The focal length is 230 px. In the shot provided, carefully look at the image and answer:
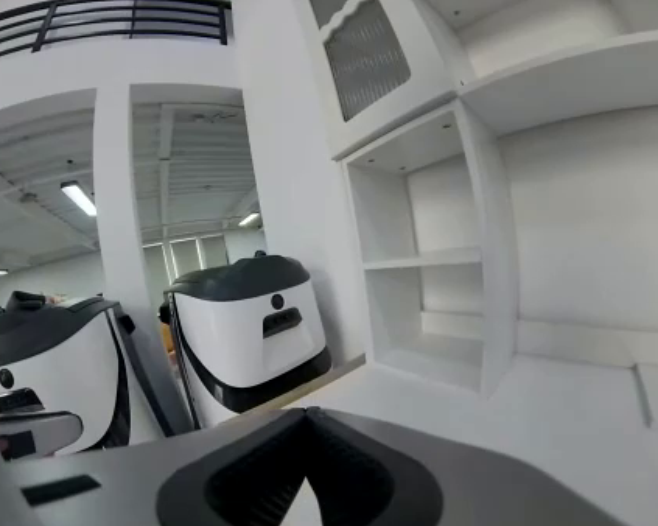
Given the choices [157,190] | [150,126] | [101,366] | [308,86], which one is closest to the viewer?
[101,366]

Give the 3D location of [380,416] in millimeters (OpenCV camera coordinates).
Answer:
(94, 260, 351)

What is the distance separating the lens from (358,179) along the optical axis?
54.7 cm

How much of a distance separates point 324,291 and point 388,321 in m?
0.54

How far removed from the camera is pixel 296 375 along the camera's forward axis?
2.568 ft

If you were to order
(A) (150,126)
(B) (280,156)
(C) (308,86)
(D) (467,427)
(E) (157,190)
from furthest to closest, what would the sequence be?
(E) (157,190) → (A) (150,126) → (B) (280,156) → (C) (308,86) → (D) (467,427)

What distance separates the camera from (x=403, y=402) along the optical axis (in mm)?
381

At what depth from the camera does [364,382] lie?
47.4 cm

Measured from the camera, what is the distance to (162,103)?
1.34 metres

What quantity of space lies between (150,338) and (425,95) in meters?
1.44

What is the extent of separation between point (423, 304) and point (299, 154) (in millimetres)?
861

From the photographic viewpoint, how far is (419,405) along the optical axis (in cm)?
36.3

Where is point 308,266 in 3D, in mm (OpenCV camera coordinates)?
(-99, 18, 1163)

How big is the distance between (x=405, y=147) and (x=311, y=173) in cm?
63.2

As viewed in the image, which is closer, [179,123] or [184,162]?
[179,123]

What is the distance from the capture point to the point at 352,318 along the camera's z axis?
96.2 cm

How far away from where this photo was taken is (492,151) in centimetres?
39.6

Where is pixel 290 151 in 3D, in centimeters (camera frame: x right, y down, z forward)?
(-18.7, -56.3, 114.0)

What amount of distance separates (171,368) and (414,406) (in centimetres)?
128.6

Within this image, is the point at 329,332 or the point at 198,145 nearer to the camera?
the point at 329,332

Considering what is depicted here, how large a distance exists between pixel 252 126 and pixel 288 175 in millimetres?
604

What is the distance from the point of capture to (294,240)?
4.034 ft

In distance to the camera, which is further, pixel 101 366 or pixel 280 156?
pixel 280 156
